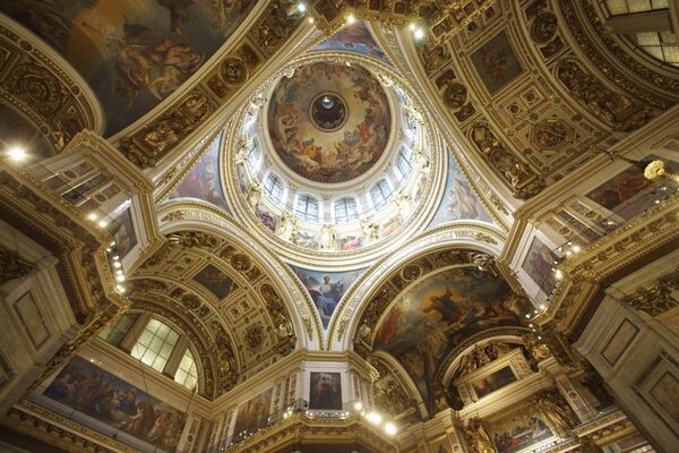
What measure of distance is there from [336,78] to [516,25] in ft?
38.9

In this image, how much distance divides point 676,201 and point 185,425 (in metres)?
15.5

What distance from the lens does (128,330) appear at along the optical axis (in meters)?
14.3

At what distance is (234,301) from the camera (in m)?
15.6

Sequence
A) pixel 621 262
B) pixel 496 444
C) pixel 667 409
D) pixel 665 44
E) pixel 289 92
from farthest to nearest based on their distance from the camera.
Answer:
1. pixel 289 92
2. pixel 496 444
3. pixel 665 44
4. pixel 621 262
5. pixel 667 409

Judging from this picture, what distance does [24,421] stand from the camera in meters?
9.13

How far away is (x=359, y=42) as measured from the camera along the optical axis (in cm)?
1476

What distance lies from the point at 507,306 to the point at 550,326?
7620mm

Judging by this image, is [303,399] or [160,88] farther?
[303,399]

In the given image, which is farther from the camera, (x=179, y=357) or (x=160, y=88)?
(x=179, y=357)

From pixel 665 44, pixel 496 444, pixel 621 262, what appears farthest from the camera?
pixel 496 444

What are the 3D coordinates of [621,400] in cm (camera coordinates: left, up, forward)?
(-535, -329, 719)

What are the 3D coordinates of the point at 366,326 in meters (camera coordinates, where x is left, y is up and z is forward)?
(-1.08, -4.06, 15.38)

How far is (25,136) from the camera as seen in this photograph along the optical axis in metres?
9.09

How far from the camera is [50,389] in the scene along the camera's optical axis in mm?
10812

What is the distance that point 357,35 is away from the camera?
14508 mm

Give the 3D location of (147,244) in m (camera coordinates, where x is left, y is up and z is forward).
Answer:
(5.08, -0.46, 10.05)

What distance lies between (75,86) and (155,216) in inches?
140

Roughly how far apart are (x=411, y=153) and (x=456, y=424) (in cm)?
1222

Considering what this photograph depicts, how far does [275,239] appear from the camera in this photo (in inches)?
649

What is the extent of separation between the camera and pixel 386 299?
630 inches

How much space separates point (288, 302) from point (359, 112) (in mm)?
12121

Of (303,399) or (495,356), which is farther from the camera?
(495,356)
